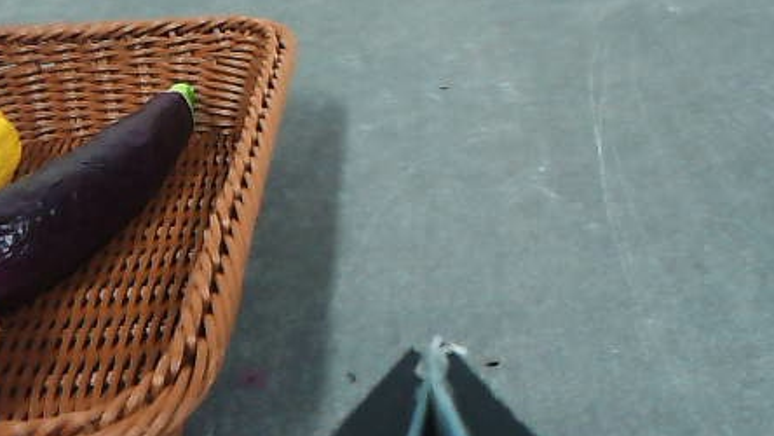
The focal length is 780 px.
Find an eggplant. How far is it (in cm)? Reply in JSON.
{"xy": [20, 238], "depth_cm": 28.1}
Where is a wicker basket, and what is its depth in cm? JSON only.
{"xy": [105, 365], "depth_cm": 27.9}
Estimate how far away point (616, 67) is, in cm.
51.6
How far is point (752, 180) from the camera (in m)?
0.398
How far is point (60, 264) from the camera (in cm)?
29.6
